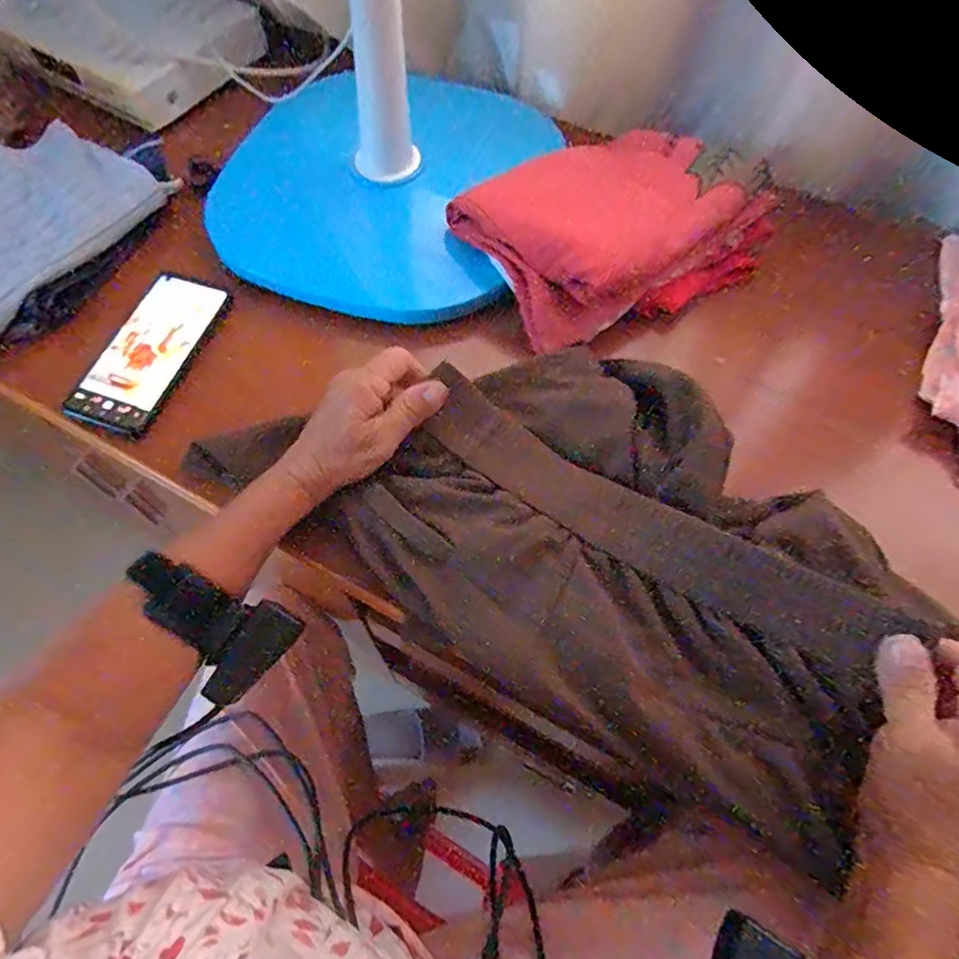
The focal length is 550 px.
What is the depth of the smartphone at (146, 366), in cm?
46.7
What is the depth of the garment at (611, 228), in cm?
45.3
